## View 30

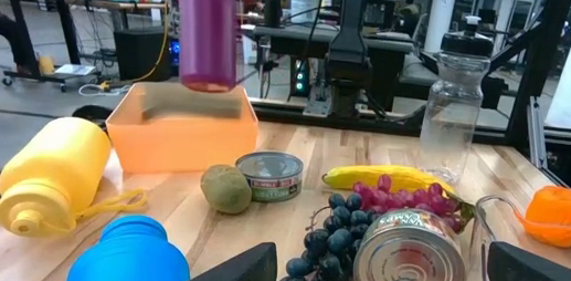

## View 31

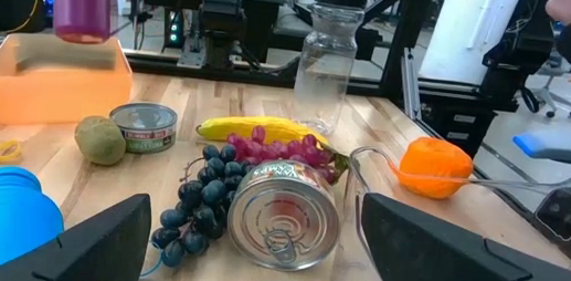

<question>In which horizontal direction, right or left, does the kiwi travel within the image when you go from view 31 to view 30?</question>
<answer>right</answer>
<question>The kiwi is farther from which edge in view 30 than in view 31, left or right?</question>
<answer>left</answer>
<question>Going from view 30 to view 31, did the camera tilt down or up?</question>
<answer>down</answer>
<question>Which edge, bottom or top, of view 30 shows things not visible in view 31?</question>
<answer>top</answer>
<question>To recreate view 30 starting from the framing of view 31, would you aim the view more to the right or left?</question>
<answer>left</answer>
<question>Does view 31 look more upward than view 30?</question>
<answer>no</answer>
